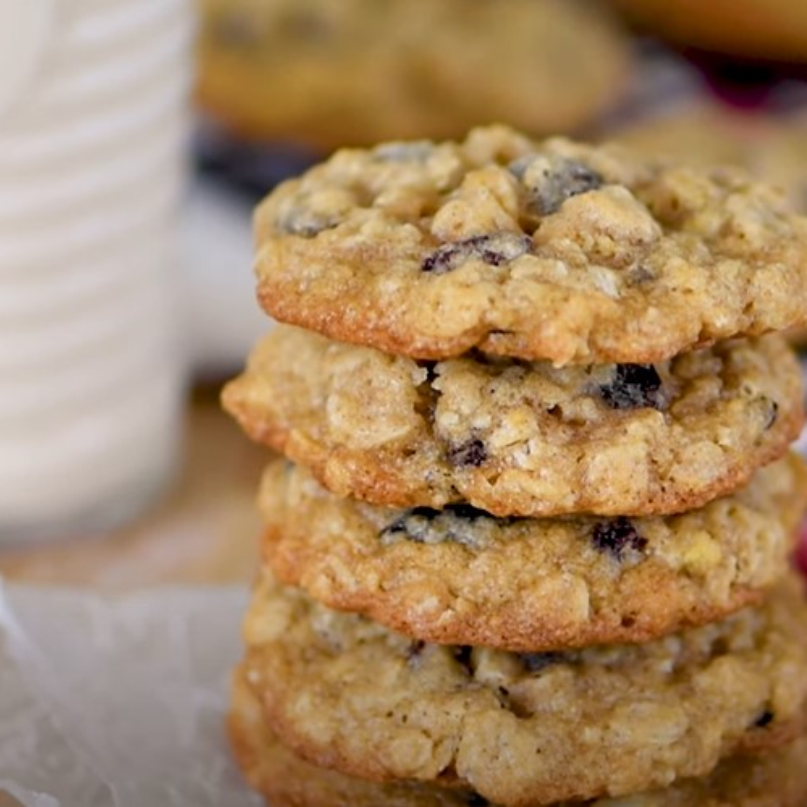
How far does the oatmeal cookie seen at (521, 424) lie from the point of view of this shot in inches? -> 13.8 inches
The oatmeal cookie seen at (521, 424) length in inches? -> 3.0 inches
